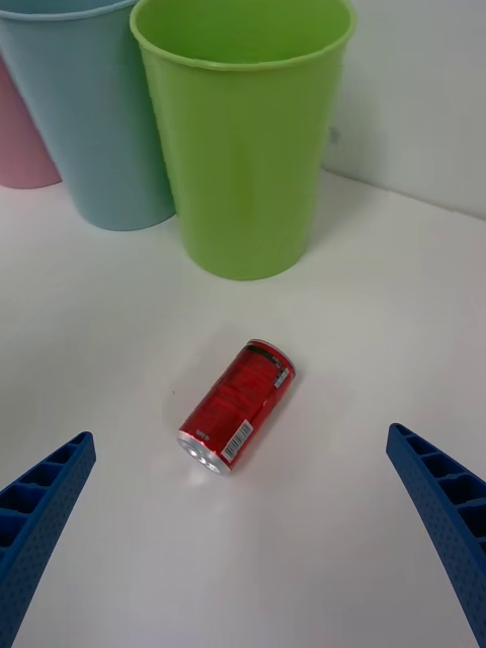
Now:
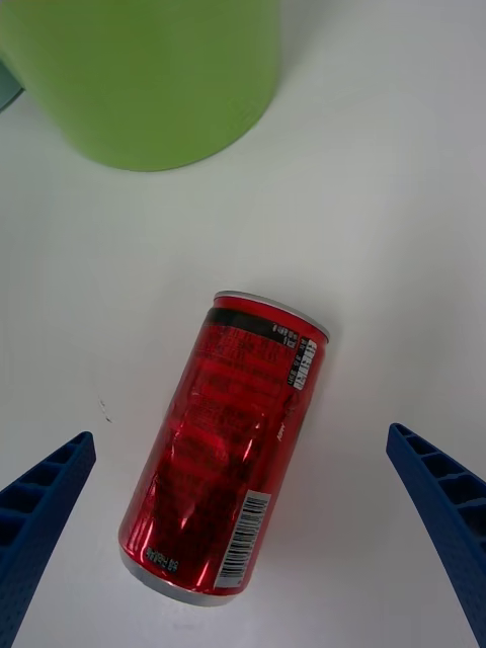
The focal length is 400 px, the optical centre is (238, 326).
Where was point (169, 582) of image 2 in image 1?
[203, 444]
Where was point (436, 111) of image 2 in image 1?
[375, 289]
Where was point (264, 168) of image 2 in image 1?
[284, 292]
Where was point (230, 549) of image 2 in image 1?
[231, 441]
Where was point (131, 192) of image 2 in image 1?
[212, 285]
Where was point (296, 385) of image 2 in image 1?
[275, 384]
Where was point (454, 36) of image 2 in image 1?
[391, 257]
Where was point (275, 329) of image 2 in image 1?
[273, 358]
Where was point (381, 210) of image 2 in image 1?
[336, 327]
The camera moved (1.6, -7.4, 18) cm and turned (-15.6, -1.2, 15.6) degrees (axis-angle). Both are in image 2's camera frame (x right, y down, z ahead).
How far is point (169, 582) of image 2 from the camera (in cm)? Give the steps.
Match in image 1: (203, 444)
Lens distortion: small
With the camera's turn undone = (203, 444) rotated by (15.6, 1.2, -15.6) degrees = (230, 337)
Disparity in y = 337 − 582 = -245 px
Pixels from centre = 337 − 326 = 11 px
Depth = (focal length × move down − pixels from centre × move ahead) ÷ disparity = (400 × (-7.4) − 11 × 18) ÷ (-245) = (-2960 − 198) ÷ (-245) = -3158 ÷ (-245) = 12.9 cm
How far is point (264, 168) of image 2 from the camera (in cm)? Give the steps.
Match in image 1: (284, 292)
Lens distortion: small
With the camera's turn undone = (284, 292) rotated by (15.6, 1.2, -15.6) degrees = (269, 164)
Disparity in x = 269 − 264 = 5 px, too small to triangulate
Estimated depth ≈ 22.2 cm
